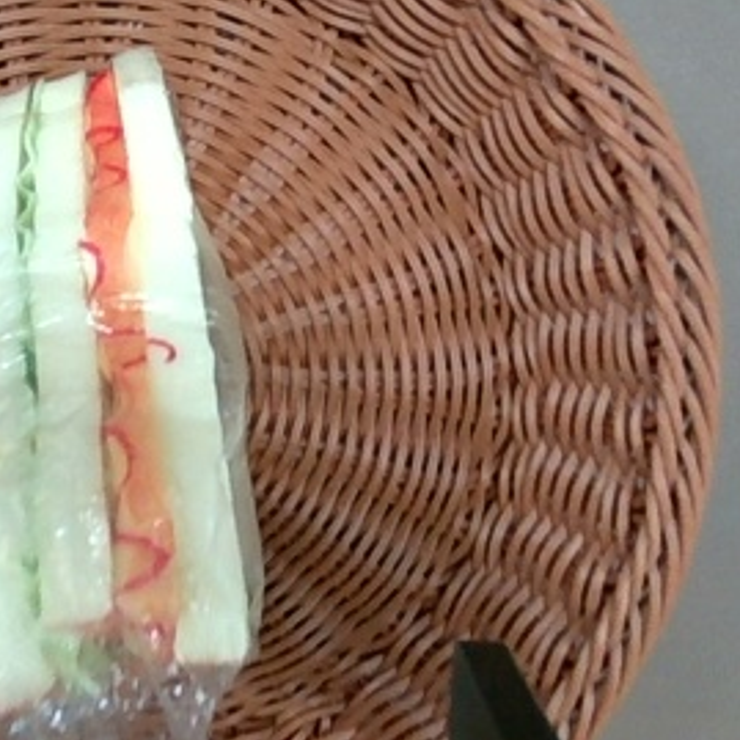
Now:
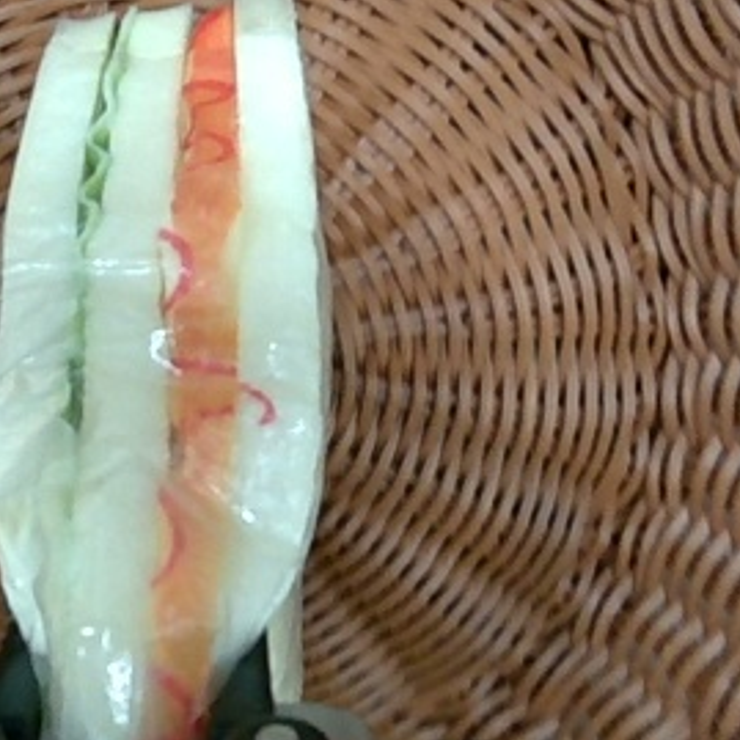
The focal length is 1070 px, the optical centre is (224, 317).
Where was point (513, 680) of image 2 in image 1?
[431, 608]
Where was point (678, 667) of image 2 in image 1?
[551, 568]
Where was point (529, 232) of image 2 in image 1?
[384, 235]
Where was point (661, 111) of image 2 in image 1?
[472, 128]
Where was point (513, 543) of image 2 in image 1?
[411, 490]
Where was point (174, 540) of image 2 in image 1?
[115, 471]
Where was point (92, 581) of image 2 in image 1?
[58, 507]
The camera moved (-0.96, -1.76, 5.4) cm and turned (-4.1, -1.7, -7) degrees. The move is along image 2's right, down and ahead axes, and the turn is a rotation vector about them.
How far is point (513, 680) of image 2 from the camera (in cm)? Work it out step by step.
In image 1: (431, 608)
Lens distortion: small
Without the rotation = (431, 608) rotated by (4.1, 1.7, 7) degrees = (428, 553)
Parallax in y = 553 - 680 = -127 px
Pixels from centre = 553 - 317 = 236 px
Depth = (focal length × move down - pixels from centre × move ahead) / parallax = (1070 × (-1.76) - 236 × 5.4) / (-127) = (-1883.2 - 1274.4) / (-127) = -3157.6 / (-127) = 24.9 cm
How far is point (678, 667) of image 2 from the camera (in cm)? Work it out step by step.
In image 1: (551, 568)
Lens distortion: small
Without the rotation = (551, 568) rotated by (4.1, 1.7, 7) degrees = (552, 530)
Parallax in y = 530 - 667 = -137 px
Pixels from centre = 530 - 317 = 213 px
Depth = (focal length × move down - pixels from centre × move ahead) / parallax = (1070 × (-1.76) - 213 × 5.4) / (-137) = (-1883.2 - 1150.2) / (-137) = -3033.4 / (-137) = 22.1 cm
